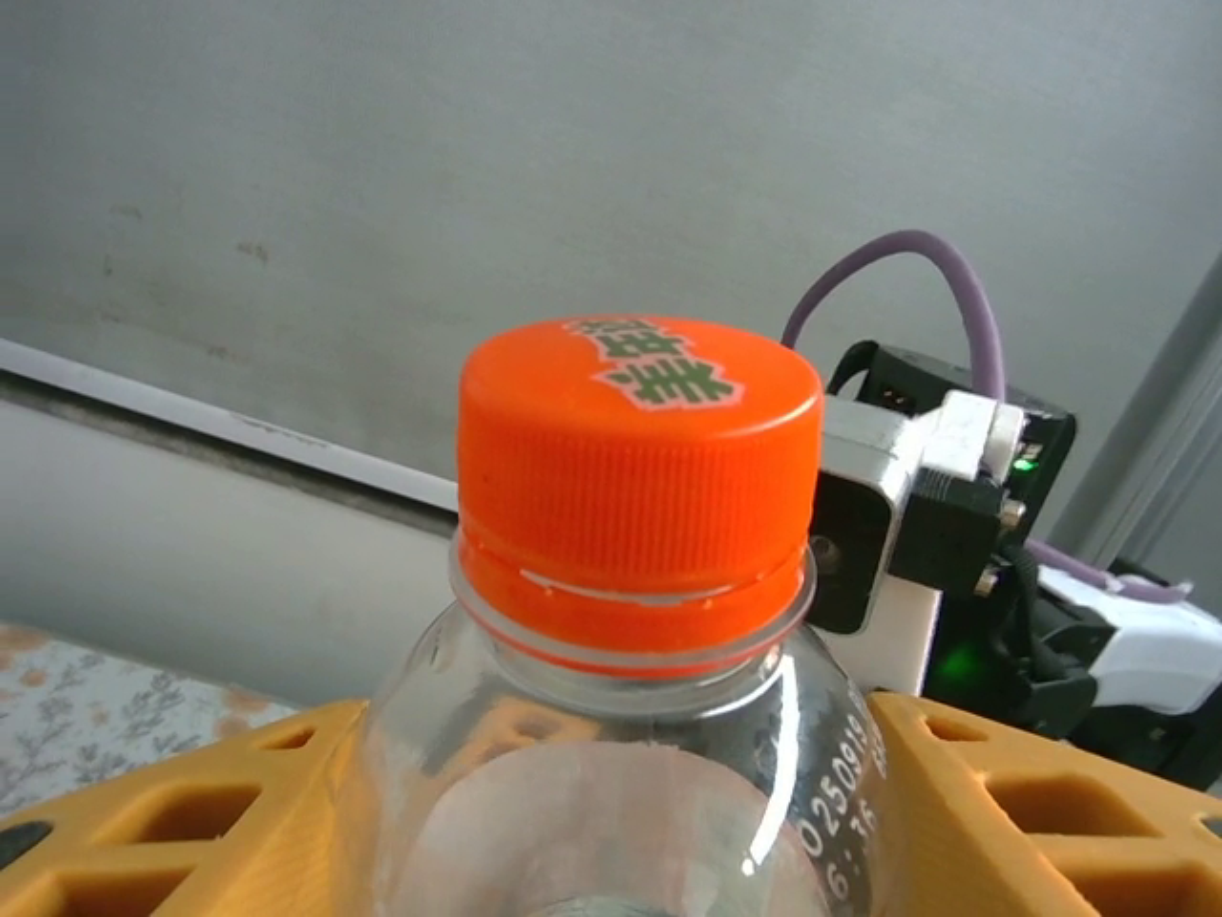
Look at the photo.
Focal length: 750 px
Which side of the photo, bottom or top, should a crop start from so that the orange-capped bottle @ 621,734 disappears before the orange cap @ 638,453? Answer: bottom
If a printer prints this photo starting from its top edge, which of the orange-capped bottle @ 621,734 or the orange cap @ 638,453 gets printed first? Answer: the orange cap
